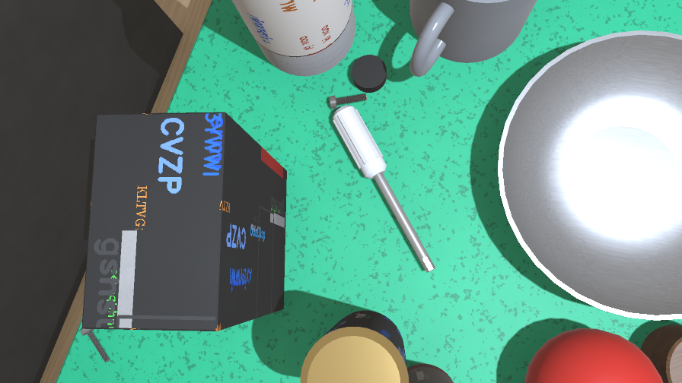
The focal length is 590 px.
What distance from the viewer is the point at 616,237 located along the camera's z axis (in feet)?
1.330

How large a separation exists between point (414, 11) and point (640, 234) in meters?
0.220

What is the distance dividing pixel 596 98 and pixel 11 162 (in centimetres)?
74.2

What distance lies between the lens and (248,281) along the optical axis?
1.047 ft

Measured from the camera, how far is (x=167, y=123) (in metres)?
0.277

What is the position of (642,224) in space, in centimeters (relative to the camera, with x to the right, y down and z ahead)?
(20.8, 2.3, 40.5)

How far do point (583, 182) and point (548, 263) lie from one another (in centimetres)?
7.2

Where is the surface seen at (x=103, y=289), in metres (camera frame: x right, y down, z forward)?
(-0.109, 0.045, 0.269)

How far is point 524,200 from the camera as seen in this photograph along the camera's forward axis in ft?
1.309

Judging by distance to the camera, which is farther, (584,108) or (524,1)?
(584,108)

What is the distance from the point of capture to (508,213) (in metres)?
0.376

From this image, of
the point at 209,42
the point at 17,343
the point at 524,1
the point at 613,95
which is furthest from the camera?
the point at 17,343

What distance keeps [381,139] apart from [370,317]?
139 millimetres

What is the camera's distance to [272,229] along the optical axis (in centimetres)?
38.2

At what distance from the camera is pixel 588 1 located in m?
0.434

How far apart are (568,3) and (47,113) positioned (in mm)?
715

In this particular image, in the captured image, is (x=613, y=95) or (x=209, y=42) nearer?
(x=613, y=95)

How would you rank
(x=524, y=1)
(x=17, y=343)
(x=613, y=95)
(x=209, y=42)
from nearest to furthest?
(x=524, y=1) → (x=613, y=95) → (x=209, y=42) → (x=17, y=343)

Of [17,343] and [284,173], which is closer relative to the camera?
[284,173]

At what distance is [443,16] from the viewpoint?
35.3 cm

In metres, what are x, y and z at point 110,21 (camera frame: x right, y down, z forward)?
(-0.356, -0.263, 0.909)

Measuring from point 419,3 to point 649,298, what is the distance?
24.2cm

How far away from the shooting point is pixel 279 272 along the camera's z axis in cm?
40.7
